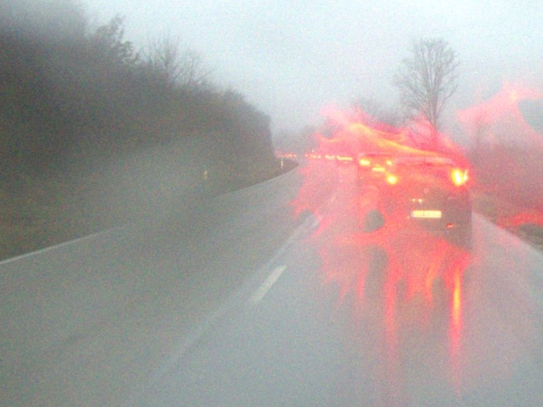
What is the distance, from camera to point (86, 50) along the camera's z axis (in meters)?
38.6

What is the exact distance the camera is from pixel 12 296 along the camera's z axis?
485 inches

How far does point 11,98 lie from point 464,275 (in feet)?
57.2

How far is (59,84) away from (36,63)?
275 centimetres

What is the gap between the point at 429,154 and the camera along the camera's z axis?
1867 centimetres

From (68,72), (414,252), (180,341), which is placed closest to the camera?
(180,341)

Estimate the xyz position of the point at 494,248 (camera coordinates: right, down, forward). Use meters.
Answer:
(3.70, 0.72, 18.29)

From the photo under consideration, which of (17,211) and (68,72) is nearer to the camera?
(17,211)

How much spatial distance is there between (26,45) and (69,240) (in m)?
14.1

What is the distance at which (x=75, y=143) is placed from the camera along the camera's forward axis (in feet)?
121

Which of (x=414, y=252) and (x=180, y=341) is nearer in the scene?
(x=180, y=341)

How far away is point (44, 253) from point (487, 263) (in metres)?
7.03

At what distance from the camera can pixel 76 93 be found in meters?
38.0

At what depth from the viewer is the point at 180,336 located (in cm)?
940

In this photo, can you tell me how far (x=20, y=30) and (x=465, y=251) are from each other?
20162 millimetres

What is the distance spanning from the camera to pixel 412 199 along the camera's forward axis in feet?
60.9

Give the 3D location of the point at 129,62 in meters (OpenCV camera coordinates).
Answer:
(-6.40, -6.14, 51.72)

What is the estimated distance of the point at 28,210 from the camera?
27691 millimetres

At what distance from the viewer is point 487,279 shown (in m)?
18.3

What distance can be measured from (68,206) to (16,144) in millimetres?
2452

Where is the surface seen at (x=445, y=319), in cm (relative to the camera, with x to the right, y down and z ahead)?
(288, 185, 1849)

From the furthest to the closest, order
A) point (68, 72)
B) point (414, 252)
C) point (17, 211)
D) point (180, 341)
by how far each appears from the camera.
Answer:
point (68, 72) > point (17, 211) > point (414, 252) > point (180, 341)
